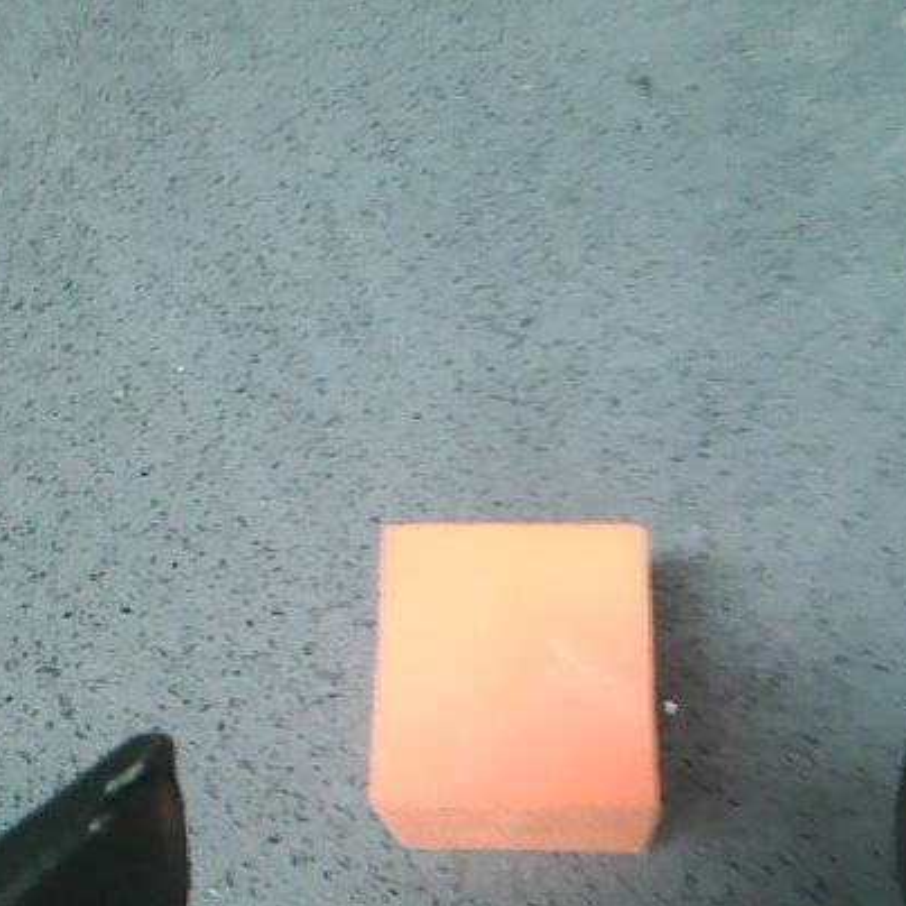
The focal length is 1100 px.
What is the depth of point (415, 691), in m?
0.232
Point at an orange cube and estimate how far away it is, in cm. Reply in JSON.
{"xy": [512, 732], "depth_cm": 22.8}
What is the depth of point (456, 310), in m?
0.351
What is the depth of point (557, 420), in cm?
33.3
